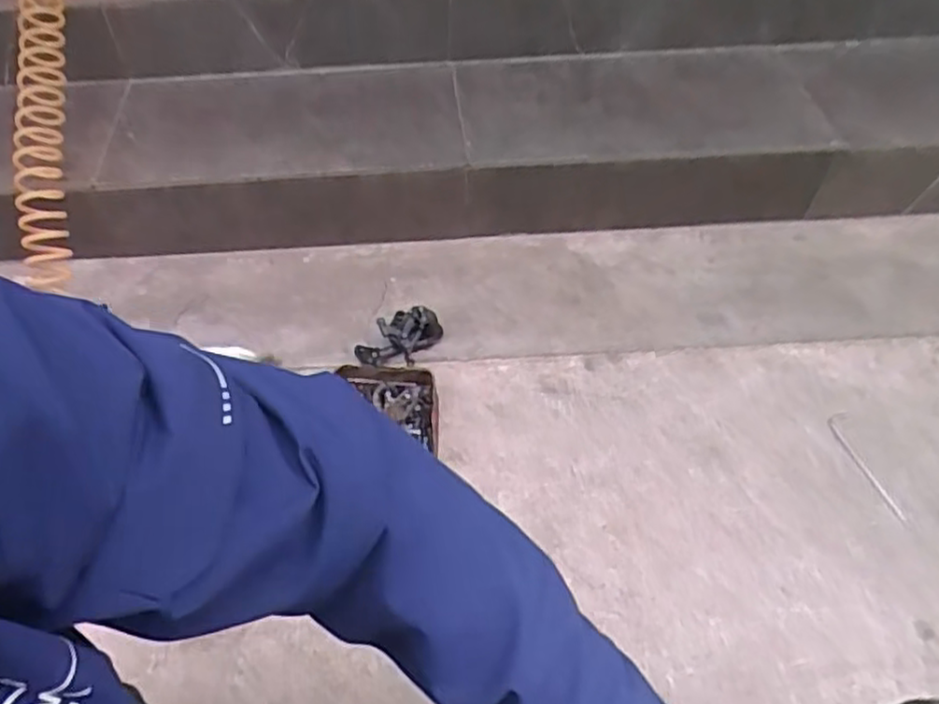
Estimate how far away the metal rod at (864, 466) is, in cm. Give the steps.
Opposite edges: (838, 412), (905, 525)
Real size ≈ 17.2 cm
Apparent size = √((905 - 838)² + (525 - 412)²) = 131 px
Focal length ≈ 720 px
Distance = focal length × real size / apparent size = 720 × 17.2 / 131 = 94.5 cm
